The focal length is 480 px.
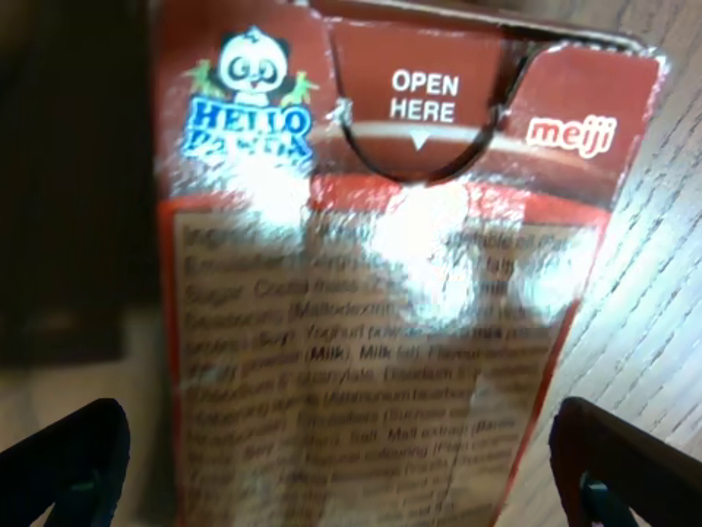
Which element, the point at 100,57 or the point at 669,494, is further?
the point at 100,57

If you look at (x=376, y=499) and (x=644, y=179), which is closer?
(x=376, y=499)

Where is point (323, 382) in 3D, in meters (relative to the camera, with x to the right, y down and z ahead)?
(-0.004, 0.015, 0.061)

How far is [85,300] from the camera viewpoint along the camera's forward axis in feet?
0.342

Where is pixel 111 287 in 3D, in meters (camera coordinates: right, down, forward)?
(-0.053, 0.005, 0.104)

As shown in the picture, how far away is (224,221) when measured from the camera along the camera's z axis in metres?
0.050

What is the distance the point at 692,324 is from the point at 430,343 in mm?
99

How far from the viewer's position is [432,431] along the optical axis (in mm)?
68

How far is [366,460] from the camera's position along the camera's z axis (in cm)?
6.7

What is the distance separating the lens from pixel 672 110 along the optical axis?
10.2 centimetres

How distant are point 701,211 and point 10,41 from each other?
0.149 m

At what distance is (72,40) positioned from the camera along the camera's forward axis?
0.084m

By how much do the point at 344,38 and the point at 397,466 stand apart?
0.057 m

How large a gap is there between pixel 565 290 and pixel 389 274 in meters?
0.025

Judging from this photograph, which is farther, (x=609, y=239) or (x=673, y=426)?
(x=673, y=426)

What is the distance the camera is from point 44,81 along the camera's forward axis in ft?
0.283

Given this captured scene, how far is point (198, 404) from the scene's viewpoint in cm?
5.6

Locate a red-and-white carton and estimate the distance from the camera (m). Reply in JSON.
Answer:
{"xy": [380, 220], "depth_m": 0.055}
